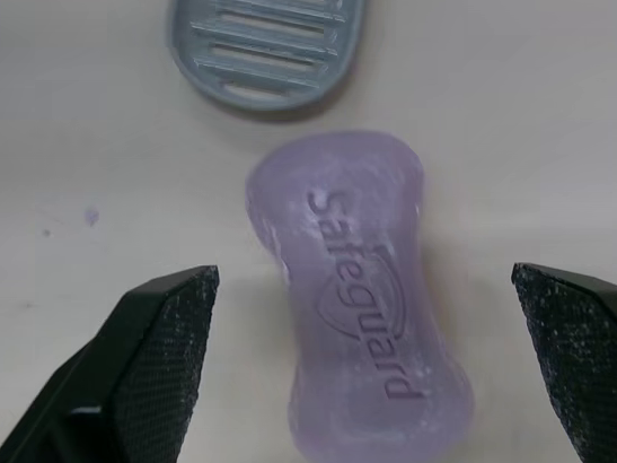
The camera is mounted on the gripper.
[request] Work out which of the point at 555,351 and the point at 347,40 is closer to the camera. Tell me briefly.
[reply] The point at 555,351 is nearer the lens.
[request] What depth does the camera see the point at 238,20 at? (in millimeters) A rough figure will do. Tell me briefly.
[reply] Estimated at 138 millimetres.
[request] Can you measure the point at 328,457 to the point at 555,351? (in millimeters) A rough figure will do. Tell me briefly.
[reply] That's roughly 53 millimetres.
[request] Estimate depth: the point at 328,457. (in millimeters) A rough figure will do. Tell me briefly.
[reply] Roughly 95 millimetres.
